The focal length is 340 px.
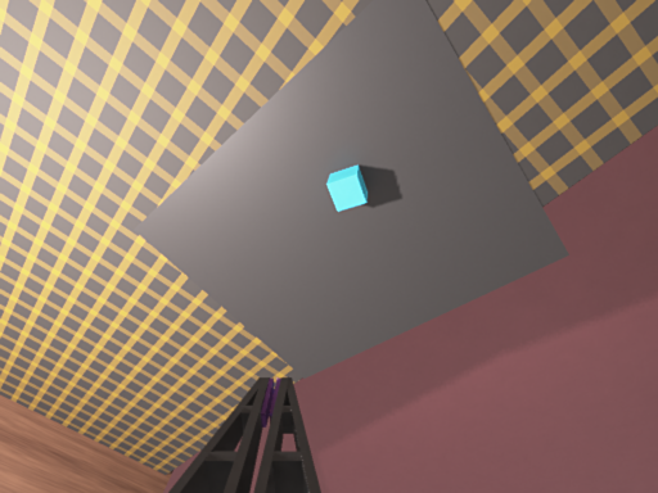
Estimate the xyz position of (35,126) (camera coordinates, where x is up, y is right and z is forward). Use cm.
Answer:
(13.2, -32.3, 37.5)

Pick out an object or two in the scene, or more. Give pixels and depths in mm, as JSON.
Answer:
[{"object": "block", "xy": [347, 188], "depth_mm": 337}]

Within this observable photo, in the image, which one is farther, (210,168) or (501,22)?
(210,168)

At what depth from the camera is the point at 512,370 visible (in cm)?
148.4

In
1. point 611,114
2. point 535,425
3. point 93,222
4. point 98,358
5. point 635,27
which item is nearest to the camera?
point 635,27

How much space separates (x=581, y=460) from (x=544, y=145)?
2.16m

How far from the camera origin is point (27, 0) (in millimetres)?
313

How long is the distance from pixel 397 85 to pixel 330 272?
0.23 m

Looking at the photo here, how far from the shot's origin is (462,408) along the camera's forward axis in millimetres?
1652

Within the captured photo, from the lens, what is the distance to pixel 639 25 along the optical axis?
10.79 inches

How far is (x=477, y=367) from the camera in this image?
149.9cm

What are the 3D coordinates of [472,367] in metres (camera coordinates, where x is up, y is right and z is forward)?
(-0.536, 0.633, 1.503)

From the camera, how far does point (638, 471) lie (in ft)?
5.75

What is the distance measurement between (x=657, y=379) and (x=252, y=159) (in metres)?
1.91

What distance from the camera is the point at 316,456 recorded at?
201.4 centimetres

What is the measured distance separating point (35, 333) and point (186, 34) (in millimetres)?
546

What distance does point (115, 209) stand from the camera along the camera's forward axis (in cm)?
41.9

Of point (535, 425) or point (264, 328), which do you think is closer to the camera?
point (264, 328)
